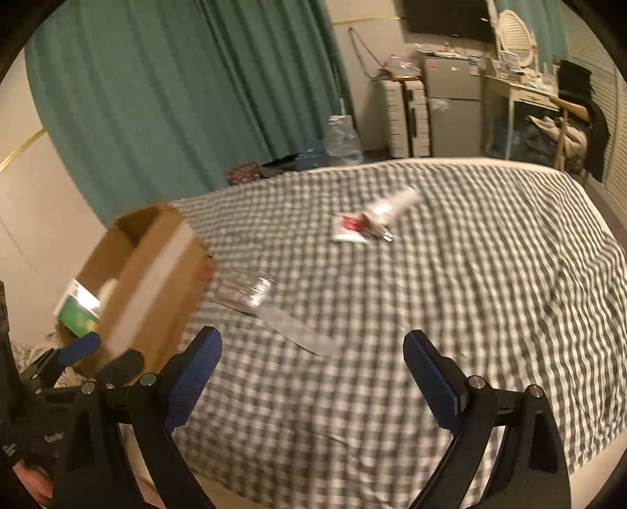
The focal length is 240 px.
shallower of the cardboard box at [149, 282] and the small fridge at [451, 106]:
the cardboard box
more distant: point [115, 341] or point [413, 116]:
point [413, 116]
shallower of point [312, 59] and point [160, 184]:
point [160, 184]
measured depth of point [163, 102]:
91.7 cm
